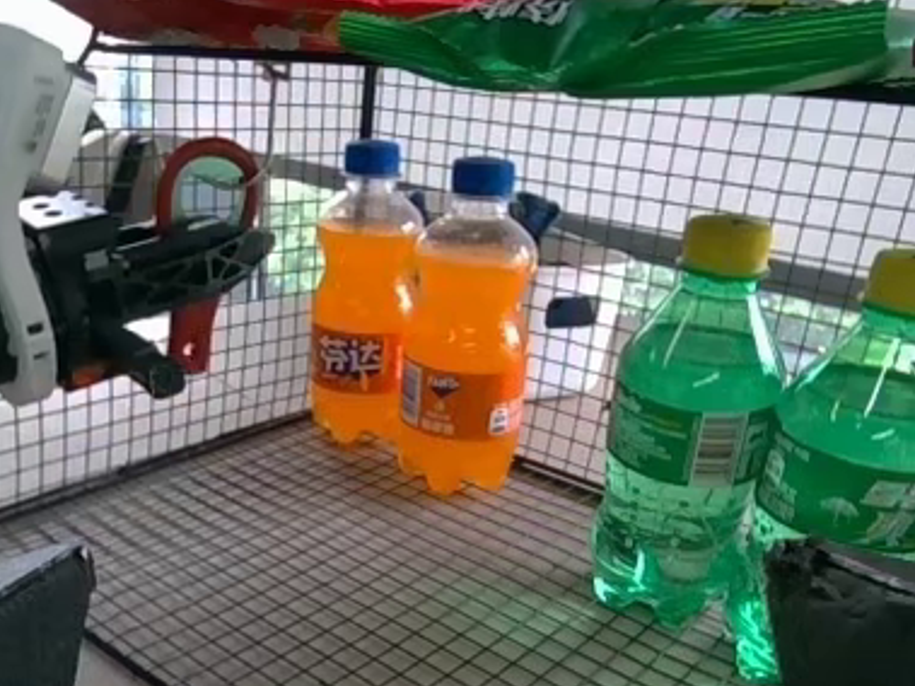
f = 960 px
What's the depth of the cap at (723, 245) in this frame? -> Roughly 31.9 cm
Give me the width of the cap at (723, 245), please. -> Roughly 2.7 cm
